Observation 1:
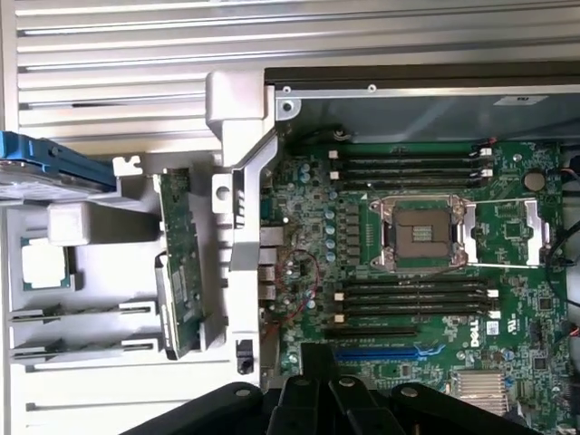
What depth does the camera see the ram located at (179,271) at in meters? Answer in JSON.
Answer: {"answer_m": 0.304}
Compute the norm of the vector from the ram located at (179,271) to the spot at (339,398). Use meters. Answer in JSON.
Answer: {"answer_m": 0.233}
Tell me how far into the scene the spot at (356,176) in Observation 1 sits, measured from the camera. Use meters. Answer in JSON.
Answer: {"answer_m": 0.358}
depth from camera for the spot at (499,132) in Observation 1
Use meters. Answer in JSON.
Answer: {"answer_m": 0.325}
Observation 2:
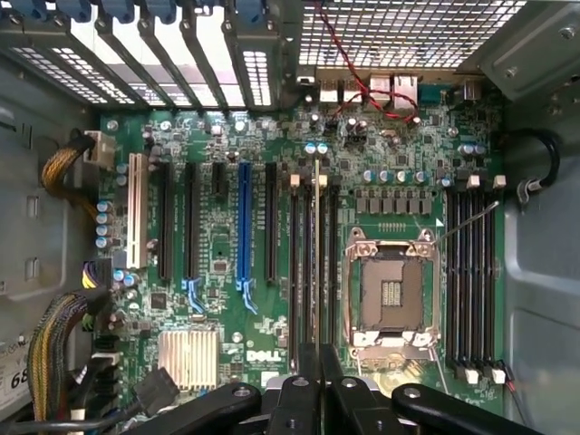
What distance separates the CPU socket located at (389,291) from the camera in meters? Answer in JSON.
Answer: {"answer_m": 0.282}
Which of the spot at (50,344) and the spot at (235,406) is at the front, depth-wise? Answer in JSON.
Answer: {"answer": "spot at (235,406)"}
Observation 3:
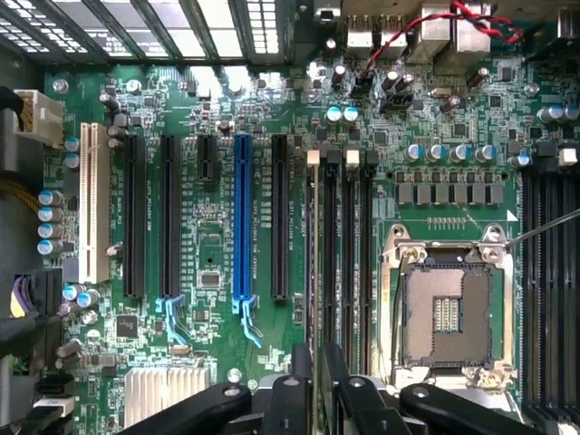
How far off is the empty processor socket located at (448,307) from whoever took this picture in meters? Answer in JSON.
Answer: {"answer_m": 0.203}
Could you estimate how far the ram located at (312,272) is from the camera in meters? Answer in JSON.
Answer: {"answer_m": 0.201}
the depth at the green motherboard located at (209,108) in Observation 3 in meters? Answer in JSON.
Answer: {"answer_m": 0.205}
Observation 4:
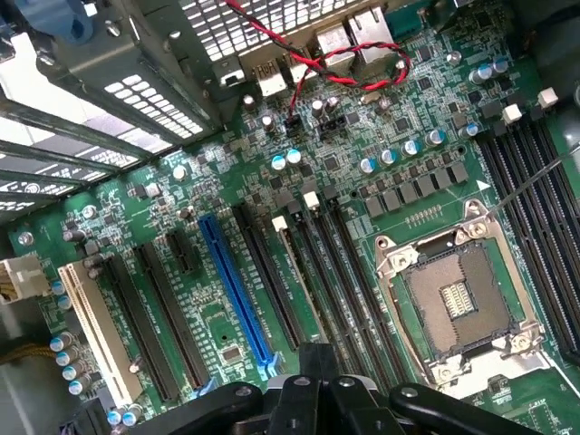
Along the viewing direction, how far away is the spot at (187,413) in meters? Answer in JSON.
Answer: {"answer_m": 0.082}
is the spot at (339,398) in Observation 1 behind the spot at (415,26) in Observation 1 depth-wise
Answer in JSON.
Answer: {"answer": false}
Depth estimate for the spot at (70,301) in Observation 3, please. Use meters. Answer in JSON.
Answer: {"answer_m": 0.197}
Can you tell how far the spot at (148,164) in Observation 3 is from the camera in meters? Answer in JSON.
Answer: {"answer_m": 0.204}
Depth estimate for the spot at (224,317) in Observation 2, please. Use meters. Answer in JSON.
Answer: {"answer_m": 0.280}
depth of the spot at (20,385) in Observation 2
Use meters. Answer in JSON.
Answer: {"answer_m": 0.212}
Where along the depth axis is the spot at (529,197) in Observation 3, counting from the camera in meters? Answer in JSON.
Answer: {"answer_m": 0.203}
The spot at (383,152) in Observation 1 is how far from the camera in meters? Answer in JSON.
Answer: {"answer_m": 0.359}
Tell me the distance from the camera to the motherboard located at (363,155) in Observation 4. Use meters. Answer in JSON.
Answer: {"answer_m": 0.206}
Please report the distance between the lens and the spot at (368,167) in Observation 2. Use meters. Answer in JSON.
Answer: {"answer_m": 0.285}
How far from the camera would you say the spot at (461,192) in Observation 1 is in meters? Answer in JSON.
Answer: {"answer_m": 0.357}
